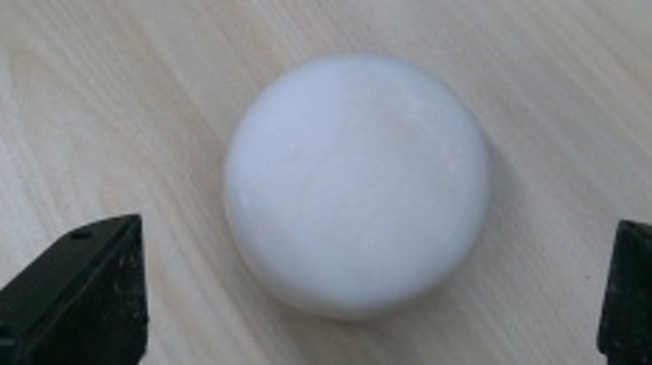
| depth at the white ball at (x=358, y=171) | 14 centimetres |
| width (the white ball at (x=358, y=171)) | 6 centimetres |
